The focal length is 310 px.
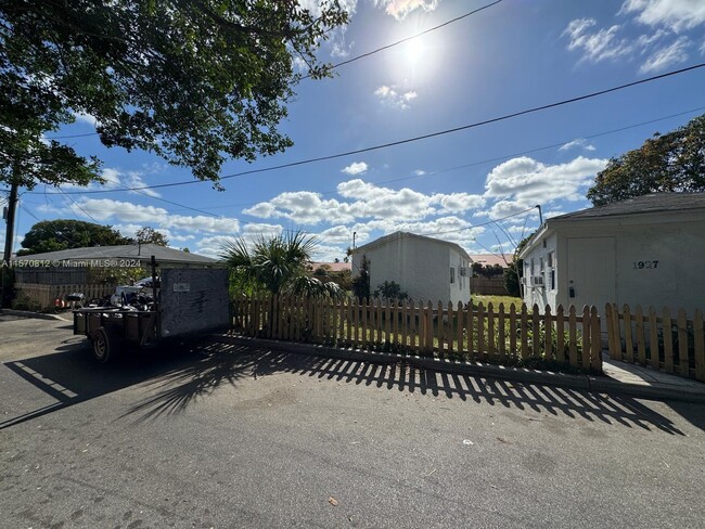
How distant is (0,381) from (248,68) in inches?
245

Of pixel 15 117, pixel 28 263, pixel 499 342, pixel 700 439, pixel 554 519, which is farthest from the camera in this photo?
pixel 28 263

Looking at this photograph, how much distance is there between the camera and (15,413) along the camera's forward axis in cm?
372

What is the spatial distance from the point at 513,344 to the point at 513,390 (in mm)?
1023

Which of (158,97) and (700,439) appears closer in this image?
(700,439)

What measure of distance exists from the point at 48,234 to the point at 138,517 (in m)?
62.5

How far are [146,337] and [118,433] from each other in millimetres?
2585

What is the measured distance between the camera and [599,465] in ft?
8.79

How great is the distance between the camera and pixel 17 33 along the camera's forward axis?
17.1 feet

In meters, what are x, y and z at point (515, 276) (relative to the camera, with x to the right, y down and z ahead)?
(12.11, 0.93, 23.12)

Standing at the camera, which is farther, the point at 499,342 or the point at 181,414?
the point at 499,342

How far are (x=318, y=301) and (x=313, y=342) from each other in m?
0.86

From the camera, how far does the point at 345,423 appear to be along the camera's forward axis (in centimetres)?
349

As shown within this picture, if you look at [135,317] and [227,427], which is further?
[135,317]

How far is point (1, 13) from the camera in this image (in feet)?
15.7

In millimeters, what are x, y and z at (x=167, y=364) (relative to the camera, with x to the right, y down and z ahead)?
(-3372, 1829, 5684)

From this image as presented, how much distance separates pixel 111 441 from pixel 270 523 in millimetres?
2078

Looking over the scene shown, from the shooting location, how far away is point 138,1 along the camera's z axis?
14.6ft

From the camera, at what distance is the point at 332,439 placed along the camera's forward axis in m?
3.13

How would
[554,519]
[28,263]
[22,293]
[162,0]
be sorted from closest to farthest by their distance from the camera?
1. [554,519]
2. [162,0]
3. [22,293]
4. [28,263]

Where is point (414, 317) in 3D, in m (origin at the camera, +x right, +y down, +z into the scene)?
(1.19, 1.00, 5.95)

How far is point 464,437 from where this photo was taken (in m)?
3.18

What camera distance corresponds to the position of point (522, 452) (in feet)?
9.46
